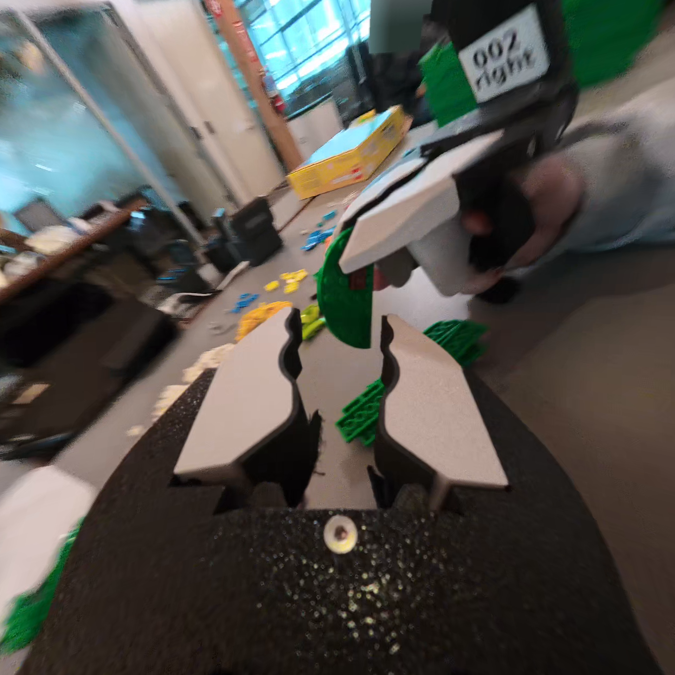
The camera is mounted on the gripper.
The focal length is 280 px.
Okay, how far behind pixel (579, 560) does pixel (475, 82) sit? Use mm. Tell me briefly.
The difference in camera distance, pixel (475, 82) minus pixel (579, 560), is 118 mm.
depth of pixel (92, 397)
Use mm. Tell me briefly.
Pixel (92, 397) lies at roughly 414 mm from the camera.
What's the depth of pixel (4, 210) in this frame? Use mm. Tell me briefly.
From where the picture was taken, pixel (4, 210) is about 2494 mm away.
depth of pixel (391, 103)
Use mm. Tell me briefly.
Pixel (391, 103) lies at roughly 1716 mm from the camera.
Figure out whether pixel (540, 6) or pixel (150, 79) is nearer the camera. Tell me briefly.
Depth-wise, of pixel (150, 79) and pixel (540, 6), the nearer is pixel (540, 6).
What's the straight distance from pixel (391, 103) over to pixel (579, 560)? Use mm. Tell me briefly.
The real-world distance between pixel (391, 103) and pixel (579, 560) is approximately 2230 mm.
